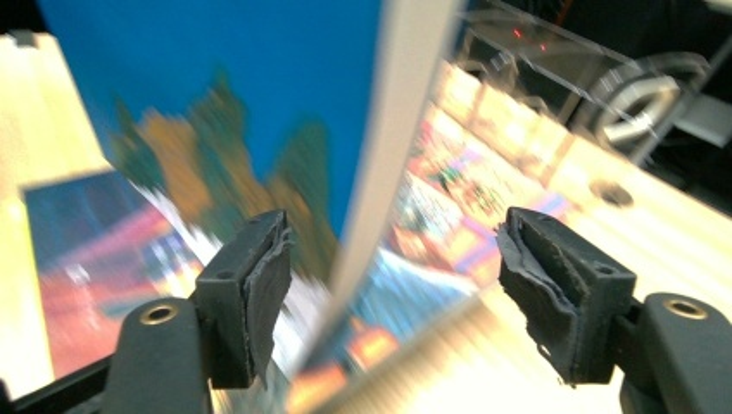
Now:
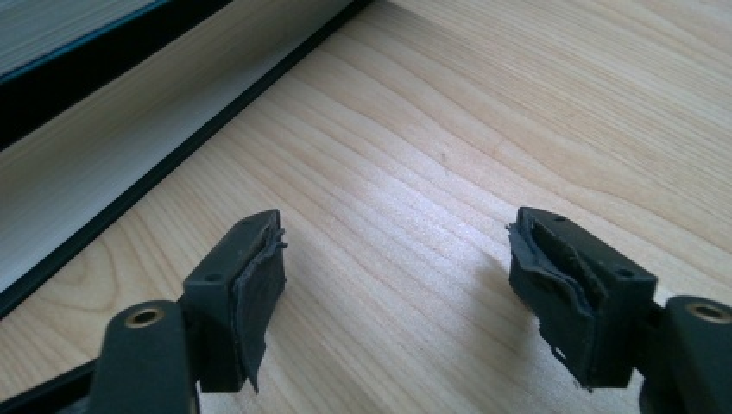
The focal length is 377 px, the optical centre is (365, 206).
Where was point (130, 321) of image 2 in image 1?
on the gripper
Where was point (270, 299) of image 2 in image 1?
on the gripper
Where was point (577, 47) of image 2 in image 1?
hidden
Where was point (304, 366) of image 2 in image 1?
out of view
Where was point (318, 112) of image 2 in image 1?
[425, 377]
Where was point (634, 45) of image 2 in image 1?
hidden
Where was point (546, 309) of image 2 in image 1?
on the gripper
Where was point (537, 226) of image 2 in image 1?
on the gripper
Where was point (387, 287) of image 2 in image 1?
out of view
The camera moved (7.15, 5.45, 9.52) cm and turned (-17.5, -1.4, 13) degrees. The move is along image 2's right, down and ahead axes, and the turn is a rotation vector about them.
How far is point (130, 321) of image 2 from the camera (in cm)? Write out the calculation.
Same point in image 1: it moves with the camera, so can't triangulate
Depth by eye ≈ 5.8 cm
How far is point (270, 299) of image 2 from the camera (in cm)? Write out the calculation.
Same point in image 1: it moves with the camera, so can't triangulate
Depth by eye ≈ 8.0 cm
